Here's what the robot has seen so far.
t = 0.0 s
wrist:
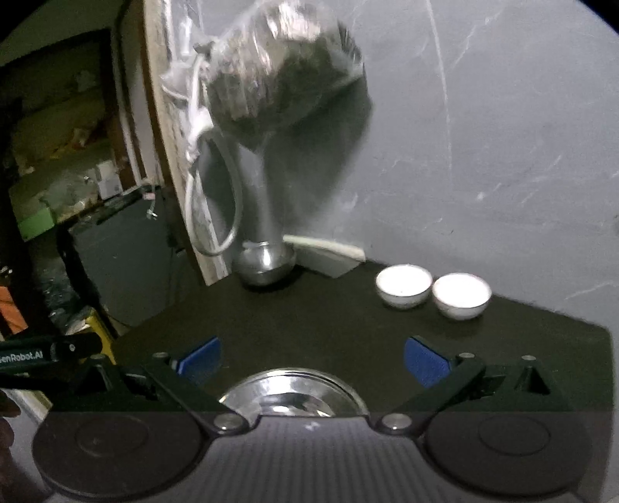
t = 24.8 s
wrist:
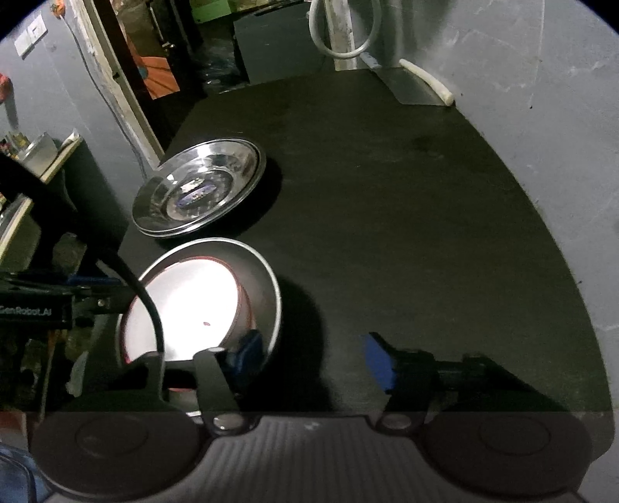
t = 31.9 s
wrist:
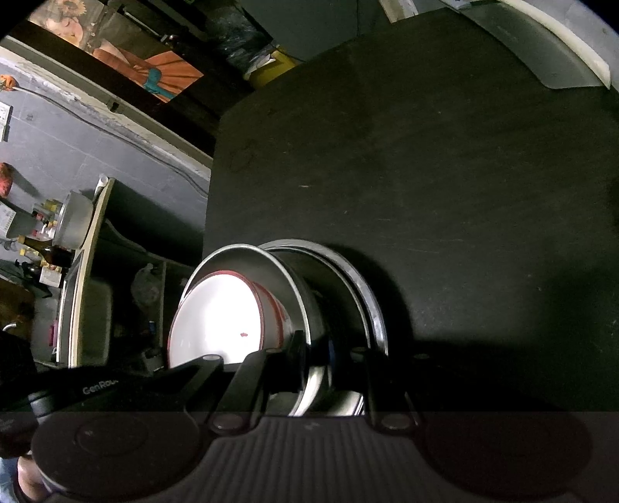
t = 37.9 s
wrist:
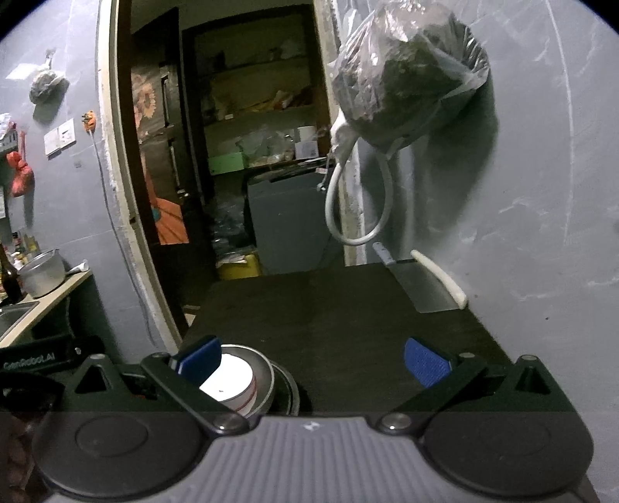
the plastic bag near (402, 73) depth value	28.9 cm
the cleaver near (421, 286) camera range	51.0 cm
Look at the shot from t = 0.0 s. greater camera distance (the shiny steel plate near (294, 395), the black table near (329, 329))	the black table
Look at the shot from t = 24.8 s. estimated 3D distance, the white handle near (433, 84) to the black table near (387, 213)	32.5 cm
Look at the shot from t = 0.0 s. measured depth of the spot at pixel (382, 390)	29.3 cm
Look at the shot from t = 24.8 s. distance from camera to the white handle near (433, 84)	39.0 cm
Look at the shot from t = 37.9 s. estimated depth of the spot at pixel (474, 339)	36.2 cm
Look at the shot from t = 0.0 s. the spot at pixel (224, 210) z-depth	77.4 cm
